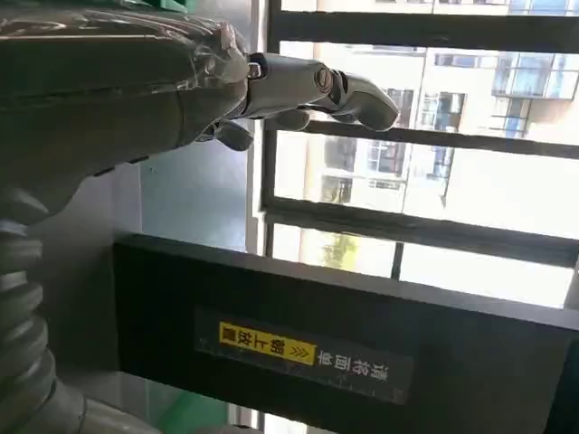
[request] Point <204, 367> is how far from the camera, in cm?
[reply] 36.2
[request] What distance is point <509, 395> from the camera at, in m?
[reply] 0.272
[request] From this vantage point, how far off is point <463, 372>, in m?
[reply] 0.281
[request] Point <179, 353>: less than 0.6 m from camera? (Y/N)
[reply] Y
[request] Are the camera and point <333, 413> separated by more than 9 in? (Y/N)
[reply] Y
